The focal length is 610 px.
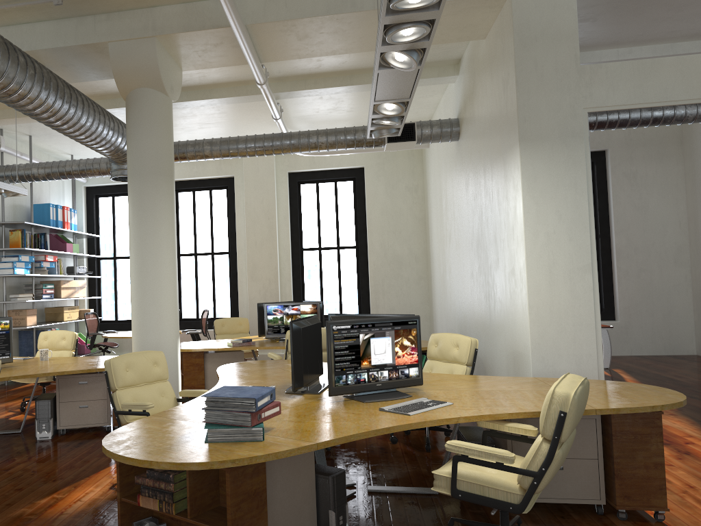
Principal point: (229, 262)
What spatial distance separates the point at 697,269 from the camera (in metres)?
11.1

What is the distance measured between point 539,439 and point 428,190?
929 centimetres

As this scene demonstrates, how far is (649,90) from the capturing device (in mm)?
5299

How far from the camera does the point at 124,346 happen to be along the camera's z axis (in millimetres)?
13433

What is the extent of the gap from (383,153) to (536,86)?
7039 mm

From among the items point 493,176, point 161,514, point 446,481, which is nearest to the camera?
point 446,481

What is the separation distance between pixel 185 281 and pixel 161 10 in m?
13.9

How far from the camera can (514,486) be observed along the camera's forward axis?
3076mm

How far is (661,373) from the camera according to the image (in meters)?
9.30

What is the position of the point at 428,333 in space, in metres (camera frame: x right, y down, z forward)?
(4.00, 1.42, 12.19)

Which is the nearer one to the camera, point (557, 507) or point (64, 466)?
point (557, 507)

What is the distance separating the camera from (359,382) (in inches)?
164

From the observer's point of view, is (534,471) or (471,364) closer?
(534,471)

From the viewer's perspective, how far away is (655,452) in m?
3.75

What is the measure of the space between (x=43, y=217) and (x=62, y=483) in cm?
748

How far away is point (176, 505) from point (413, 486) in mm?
2215

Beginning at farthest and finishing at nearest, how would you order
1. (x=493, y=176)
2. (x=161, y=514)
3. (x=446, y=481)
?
(x=493, y=176)
(x=161, y=514)
(x=446, y=481)

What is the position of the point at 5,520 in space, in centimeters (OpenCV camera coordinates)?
(-153, 176, 415)

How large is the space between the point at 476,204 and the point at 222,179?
22.3ft

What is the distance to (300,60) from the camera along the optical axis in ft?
25.7

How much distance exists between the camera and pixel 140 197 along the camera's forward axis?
21.3ft

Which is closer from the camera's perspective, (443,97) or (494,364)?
(494,364)

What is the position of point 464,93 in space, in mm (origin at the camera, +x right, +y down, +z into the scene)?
(3043, -2192, 7853)
